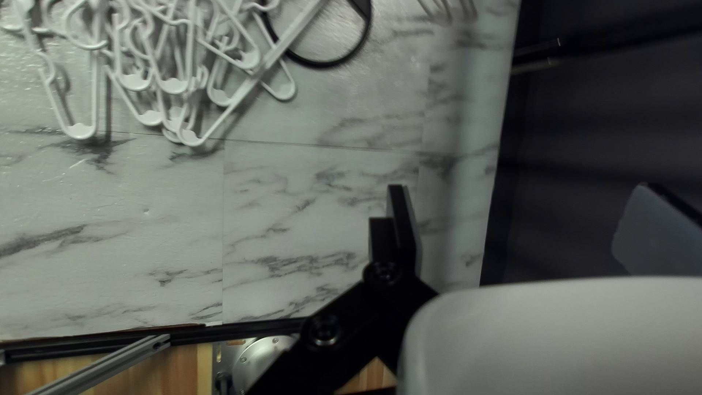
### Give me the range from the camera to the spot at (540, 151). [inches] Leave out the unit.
30.6

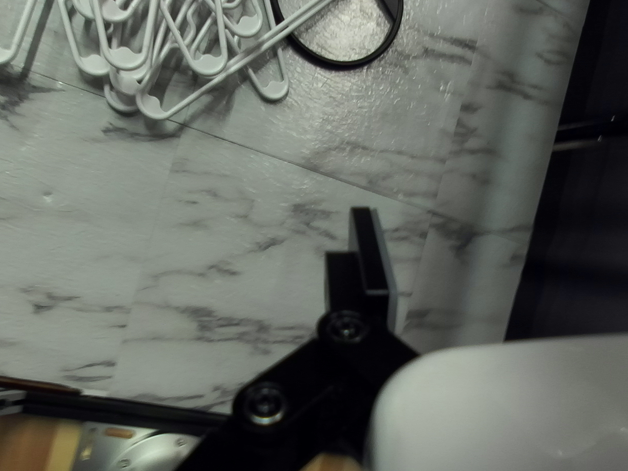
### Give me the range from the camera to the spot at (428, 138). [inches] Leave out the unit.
24.1

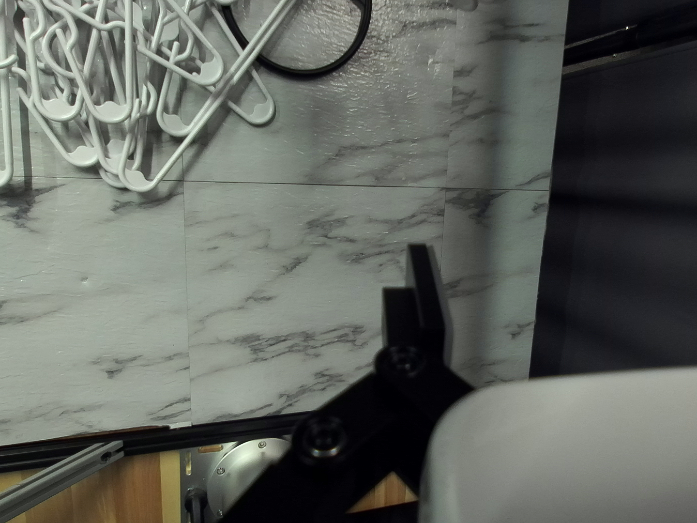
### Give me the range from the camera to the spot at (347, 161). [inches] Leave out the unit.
23.5

